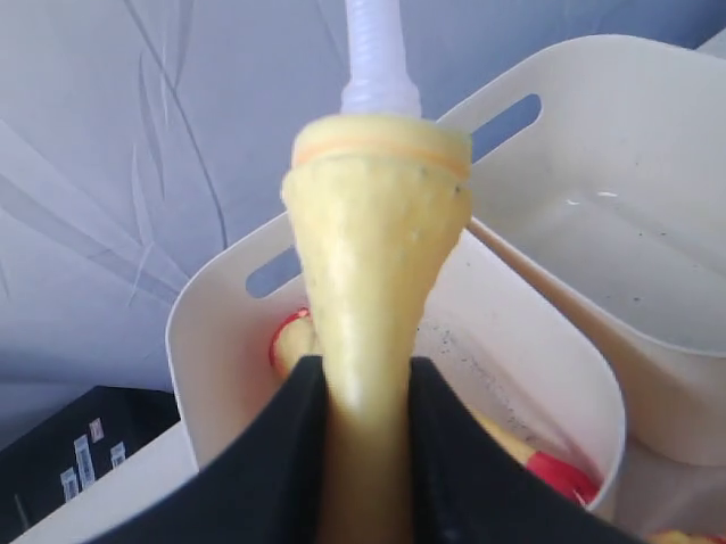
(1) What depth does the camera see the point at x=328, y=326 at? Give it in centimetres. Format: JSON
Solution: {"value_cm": 10.5}
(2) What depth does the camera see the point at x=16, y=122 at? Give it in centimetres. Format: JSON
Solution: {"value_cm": 42.6}
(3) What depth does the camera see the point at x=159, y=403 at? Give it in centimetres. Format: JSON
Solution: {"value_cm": 77.4}
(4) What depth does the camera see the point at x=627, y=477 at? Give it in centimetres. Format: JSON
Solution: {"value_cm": 34.2}
